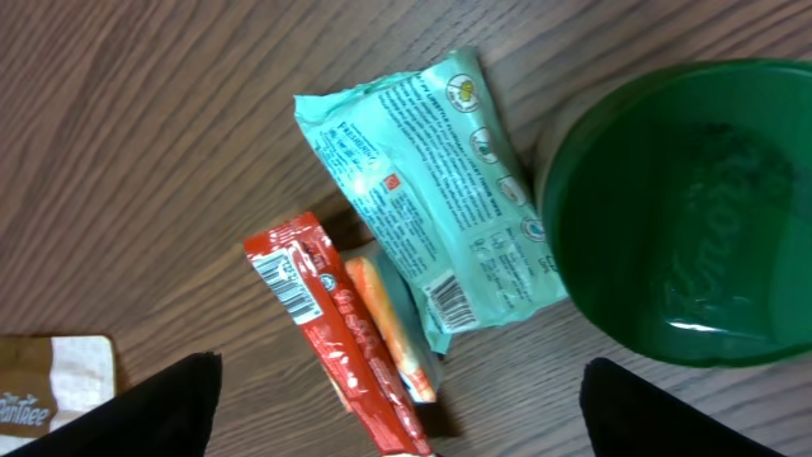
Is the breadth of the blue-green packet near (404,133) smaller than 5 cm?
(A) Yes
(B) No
B
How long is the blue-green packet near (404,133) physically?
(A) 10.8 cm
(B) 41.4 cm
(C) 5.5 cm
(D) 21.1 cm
A
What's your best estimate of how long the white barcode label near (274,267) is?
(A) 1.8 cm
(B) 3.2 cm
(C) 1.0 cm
B
